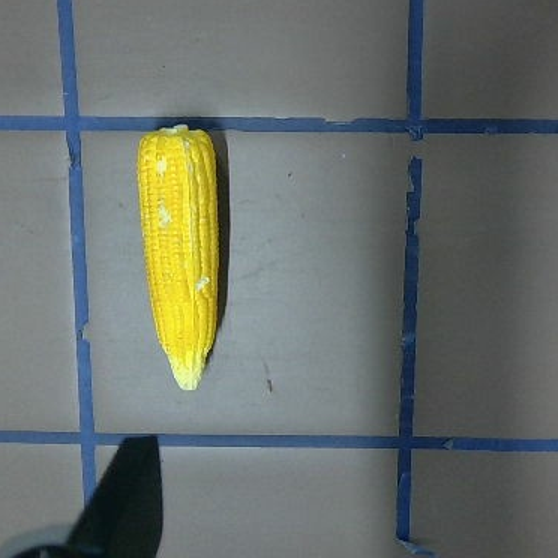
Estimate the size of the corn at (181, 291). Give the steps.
Physical size ≈ 16.1 cm
Opposite edges: (175, 128), (186, 390)
Apparent size = sqrt((186 - 175)^2 + (390 - 128)^2) = 262 px
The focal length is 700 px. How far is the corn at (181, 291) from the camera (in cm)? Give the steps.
Distance = focal length * physical size / apparent size = 700 * 16.1 / 262 = 43.0 cm
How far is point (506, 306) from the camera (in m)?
0.443
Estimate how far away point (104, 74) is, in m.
0.414
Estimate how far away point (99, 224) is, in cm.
43.4
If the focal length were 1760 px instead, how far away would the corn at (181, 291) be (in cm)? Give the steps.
Distance = focal length * physical size / apparent size = 1760 * 16.1 / 262 = 108.2 cm
